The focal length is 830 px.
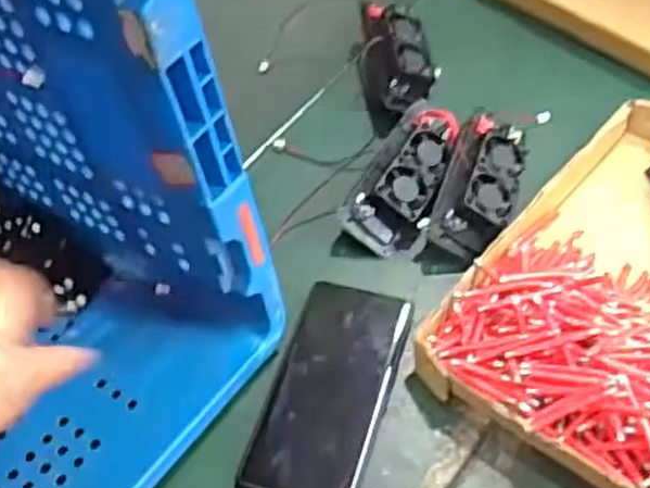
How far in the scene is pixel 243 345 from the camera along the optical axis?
56.8cm

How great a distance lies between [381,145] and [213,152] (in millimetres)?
257

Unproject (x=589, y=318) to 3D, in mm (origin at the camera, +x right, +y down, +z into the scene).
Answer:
(172, 49, 534)

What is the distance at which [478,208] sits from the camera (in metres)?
0.625

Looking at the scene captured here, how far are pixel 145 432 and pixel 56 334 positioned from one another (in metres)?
0.112

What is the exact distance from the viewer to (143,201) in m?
0.507

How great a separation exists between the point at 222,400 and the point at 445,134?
0.284 meters

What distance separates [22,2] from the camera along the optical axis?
16.98 inches

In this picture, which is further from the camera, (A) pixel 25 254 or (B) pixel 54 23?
(A) pixel 25 254

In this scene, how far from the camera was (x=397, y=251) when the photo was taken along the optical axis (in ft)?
2.088

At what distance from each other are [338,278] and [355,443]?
0.135m

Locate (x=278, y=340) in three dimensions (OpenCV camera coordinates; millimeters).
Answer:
(-32, 67, 571)

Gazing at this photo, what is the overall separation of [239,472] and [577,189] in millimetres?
349

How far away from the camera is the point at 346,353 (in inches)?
22.55

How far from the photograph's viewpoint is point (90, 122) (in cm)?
48.3

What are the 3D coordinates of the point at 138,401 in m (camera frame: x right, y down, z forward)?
(-0.123, 0.105, 0.547)

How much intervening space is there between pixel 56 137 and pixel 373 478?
0.290 m

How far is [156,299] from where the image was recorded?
1.998 ft

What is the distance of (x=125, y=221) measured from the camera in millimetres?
546
